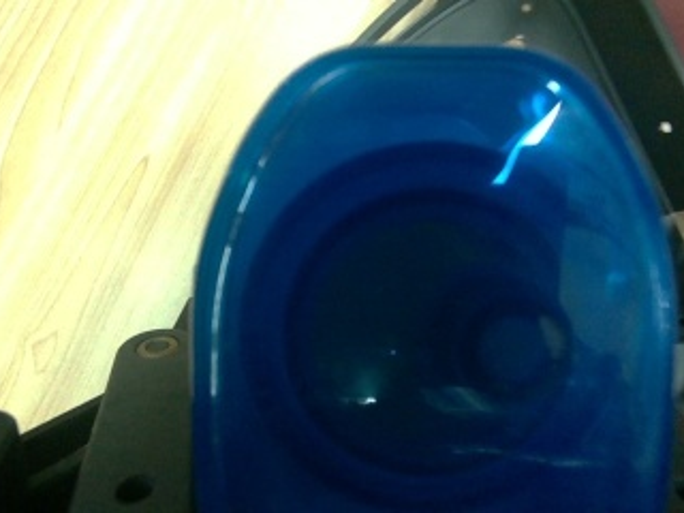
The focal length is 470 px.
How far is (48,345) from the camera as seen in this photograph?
205mm

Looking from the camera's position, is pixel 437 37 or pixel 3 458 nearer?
pixel 3 458

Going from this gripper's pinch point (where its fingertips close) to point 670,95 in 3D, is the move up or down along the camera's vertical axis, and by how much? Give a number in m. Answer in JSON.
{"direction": "up", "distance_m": 0.065}

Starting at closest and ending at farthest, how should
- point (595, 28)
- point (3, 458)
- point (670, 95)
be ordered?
point (3, 458) → point (670, 95) → point (595, 28)

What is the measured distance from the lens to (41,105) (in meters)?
0.211

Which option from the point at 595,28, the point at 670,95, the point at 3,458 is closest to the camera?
the point at 3,458

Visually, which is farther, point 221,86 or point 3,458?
point 221,86

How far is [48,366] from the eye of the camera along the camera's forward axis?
0.205m

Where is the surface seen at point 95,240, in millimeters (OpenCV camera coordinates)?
(-115, -7, 207)

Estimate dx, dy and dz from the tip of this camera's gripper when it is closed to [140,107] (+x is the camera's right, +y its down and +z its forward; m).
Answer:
(-0.095, -0.077, 0.096)

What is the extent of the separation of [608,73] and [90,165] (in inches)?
9.04

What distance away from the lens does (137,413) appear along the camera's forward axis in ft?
0.204

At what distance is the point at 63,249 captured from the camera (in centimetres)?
20.7

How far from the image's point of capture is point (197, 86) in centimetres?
20.9

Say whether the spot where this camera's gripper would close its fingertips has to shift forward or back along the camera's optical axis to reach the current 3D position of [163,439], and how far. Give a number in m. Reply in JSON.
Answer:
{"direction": "back", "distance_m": 0.056}

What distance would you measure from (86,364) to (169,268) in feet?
0.195

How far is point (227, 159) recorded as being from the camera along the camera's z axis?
0.680ft

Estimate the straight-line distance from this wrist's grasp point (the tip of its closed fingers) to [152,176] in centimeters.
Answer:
13.6

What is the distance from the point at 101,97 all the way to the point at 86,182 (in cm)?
4.1

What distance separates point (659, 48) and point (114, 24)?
225mm

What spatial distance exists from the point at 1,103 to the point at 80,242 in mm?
81

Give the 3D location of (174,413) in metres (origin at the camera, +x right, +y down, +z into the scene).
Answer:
(-0.024, 0.022, 0.063)

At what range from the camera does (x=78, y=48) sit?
0.212m

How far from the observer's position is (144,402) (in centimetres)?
6.5

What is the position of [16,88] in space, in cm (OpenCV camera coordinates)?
(-15.8, -8.2, 21.2)

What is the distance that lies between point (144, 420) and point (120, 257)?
0.542 feet

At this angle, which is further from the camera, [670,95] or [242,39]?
[242,39]
